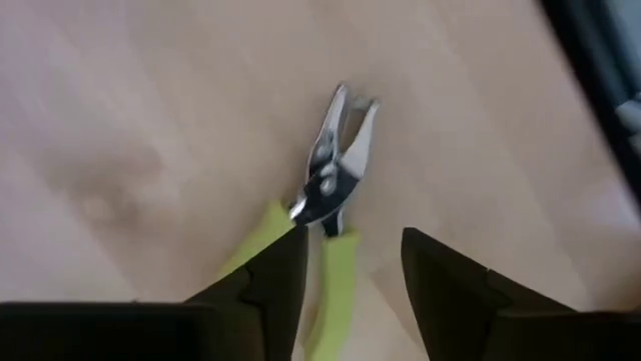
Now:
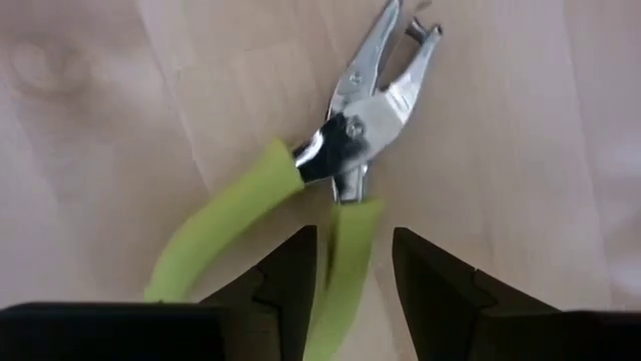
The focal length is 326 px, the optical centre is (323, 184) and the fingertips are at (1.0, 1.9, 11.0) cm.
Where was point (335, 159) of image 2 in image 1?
[318, 206]
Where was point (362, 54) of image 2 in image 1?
[324, 135]
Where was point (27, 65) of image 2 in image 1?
[94, 207]
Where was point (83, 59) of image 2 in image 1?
[126, 192]
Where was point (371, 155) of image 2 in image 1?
[344, 199]
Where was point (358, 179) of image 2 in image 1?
[338, 219]
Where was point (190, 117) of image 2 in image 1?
[206, 210]
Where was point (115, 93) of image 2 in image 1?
[153, 209]
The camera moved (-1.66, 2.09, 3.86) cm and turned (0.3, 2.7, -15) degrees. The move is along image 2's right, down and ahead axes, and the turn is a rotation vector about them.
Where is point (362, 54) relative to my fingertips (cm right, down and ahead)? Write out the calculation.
Match in image 1: (324, 135)
Lens distortion: small
Corrected for the turn = (324, 135) rotated by (-0.3, -2.7, 15) degrees = (321, 137)
Shift in y = 137 - 54 = 83 px
Pixels from centre = 137 - 184 = -47 px
Depth = (focal length · move down - pixels from centre · move ahead) / shift = (326 · 2.09 - (-47) · 3.86) / 83 = (681.34 - (-181.42)) / 83 = 862.76 / 83 = 10.4 cm
Right of the camera = (x - centre x) · depth / focal length = (362 - 323) · 10.4 / 326 = 1.2 cm
Down from the camera = (y - centre y) · depth / focal length = (54 - 184) · 10.4 / 326 = -4.1 cm
Offset = (right, down, depth) - fingertips = (1.2, -4.1, 10.4) - (1.0, 1.9, 11.0) = (0.2, -6.0, -0.6) cm
Between the fingers? no
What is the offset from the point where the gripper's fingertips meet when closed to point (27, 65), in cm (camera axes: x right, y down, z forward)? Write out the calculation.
Match in image 1: (94, 207)
Lens distortion: small
Corrected for the turn = (94, 207) rotated by (-0.3, -2.7, 15) degrees = (72, 145)
Shift in y = 145 - 65 = 80 px
Pixels from centre = 145 - 184 = -39 px
Depth = (focal length · move down - pixels from centre · move ahead) / shift = (326 · 2.09 - (-39) · 3.86) / 80 = (681.34 - (-150.54)) / 80 = 831.88 / 80 = 10.4 cm
Right of the camera ≈ -9.6 cm
Down from the camera ≈ -3.8 cm
Offset = (right, down, depth) - fingertips = (-9.6, -3.8, 10.4) - (1.0, 1.9, 11.0) = (-10.6, -5.7, -0.6) cm
Between the fingers? no
